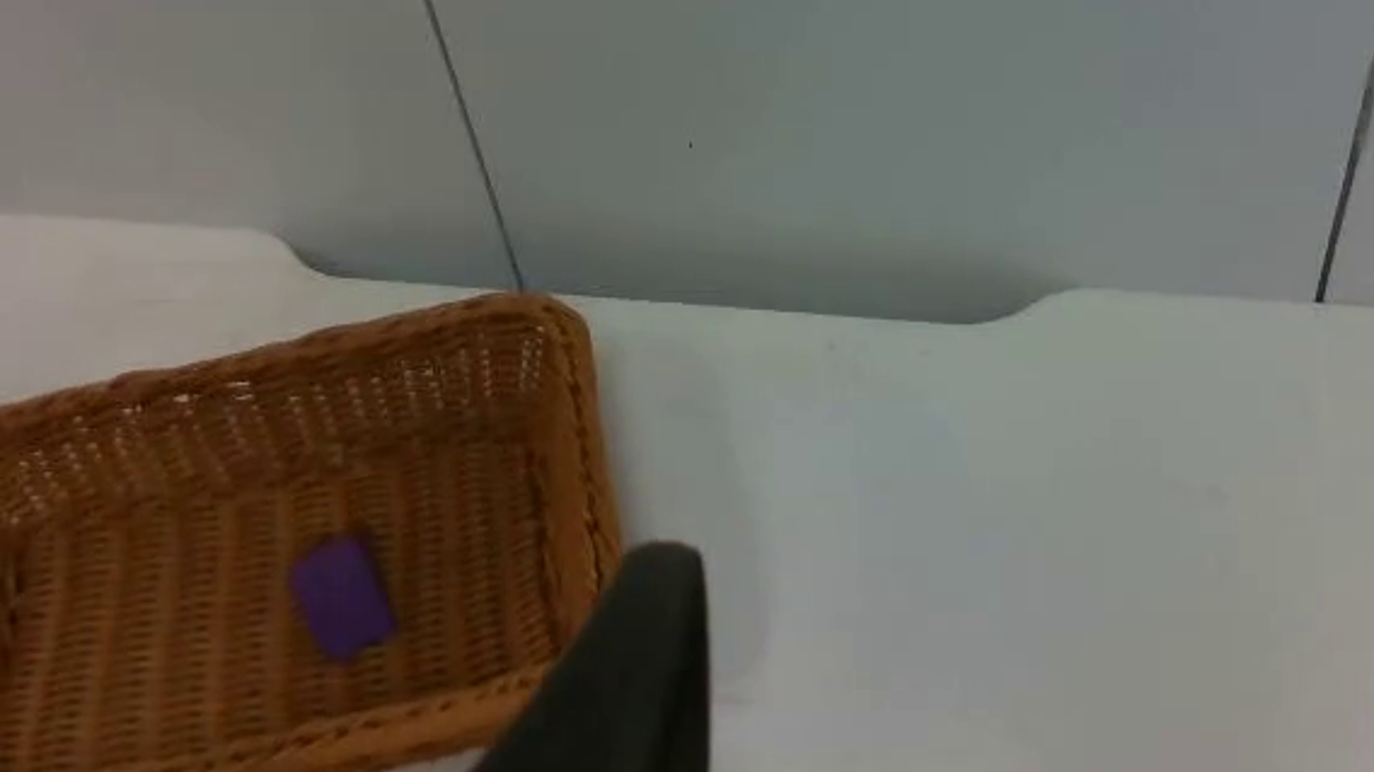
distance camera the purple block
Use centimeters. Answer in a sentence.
The purple block sits about 59.9 cm away.

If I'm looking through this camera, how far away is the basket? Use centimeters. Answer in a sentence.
It's roughly 60.5 cm from the lens.

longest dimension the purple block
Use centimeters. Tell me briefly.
Around 4.7 cm long.

